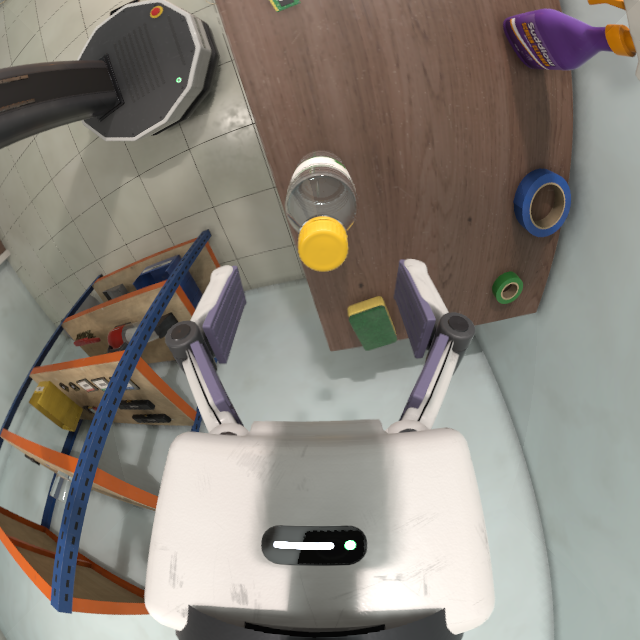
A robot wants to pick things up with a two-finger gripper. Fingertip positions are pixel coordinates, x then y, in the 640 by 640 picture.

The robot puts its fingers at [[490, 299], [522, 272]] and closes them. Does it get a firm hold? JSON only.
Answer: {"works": true}

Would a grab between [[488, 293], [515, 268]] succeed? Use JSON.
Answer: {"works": true}

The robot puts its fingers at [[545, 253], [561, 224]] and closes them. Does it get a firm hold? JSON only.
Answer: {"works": false, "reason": "misses"}

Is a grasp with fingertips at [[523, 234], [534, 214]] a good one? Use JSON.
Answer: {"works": true}

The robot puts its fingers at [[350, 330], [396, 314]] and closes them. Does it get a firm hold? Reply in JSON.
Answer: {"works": true}

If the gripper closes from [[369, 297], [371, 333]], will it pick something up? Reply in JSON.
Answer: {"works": false, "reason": "finger_hits_object"}

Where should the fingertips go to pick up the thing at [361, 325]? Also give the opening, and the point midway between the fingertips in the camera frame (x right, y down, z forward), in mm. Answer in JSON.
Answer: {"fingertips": [[350, 328], [394, 314]], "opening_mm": 85, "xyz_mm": [95, 3, 494]}

